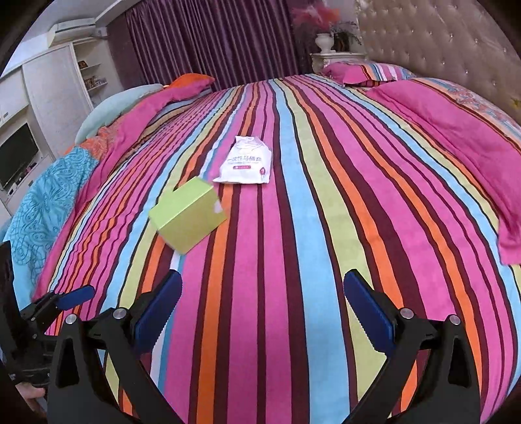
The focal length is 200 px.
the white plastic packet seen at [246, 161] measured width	73 mm
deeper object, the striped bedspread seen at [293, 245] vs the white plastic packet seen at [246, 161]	the white plastic packet
